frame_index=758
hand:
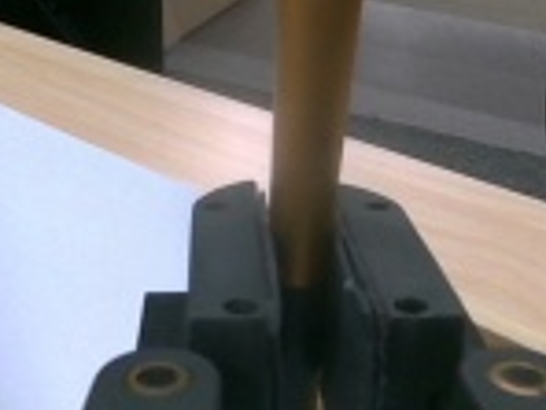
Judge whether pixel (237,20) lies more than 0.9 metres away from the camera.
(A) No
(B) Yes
B

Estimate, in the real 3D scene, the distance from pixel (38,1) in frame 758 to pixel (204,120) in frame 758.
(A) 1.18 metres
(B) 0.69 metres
A

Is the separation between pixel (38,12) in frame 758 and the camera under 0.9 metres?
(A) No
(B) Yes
A

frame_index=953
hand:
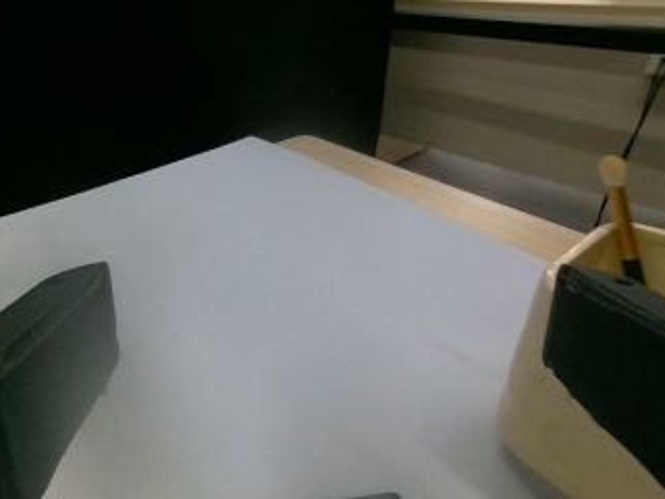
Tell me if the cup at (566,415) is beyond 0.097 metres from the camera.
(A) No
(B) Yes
B

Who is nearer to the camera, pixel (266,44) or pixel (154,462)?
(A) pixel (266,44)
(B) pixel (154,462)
B

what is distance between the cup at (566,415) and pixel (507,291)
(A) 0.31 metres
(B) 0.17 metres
B

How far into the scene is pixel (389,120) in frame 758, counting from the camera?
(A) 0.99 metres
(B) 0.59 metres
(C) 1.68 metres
C

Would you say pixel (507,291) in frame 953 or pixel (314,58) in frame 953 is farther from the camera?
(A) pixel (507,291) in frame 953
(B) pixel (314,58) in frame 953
B

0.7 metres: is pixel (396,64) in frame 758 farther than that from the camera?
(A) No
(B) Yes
B

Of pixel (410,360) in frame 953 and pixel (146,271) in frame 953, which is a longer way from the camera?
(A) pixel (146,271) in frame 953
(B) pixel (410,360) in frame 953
A

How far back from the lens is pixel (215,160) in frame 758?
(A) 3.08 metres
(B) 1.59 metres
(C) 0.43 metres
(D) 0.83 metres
C

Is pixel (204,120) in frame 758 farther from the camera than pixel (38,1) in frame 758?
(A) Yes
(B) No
B

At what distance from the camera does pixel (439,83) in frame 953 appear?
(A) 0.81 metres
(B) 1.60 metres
B

